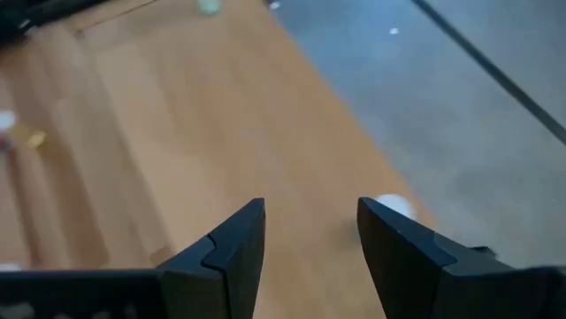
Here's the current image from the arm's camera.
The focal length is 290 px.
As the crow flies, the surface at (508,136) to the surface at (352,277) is 1591 mm.
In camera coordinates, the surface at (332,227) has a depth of 239 mm.
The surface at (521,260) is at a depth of 1196 mm.
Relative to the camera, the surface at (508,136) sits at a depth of 1410 mm.
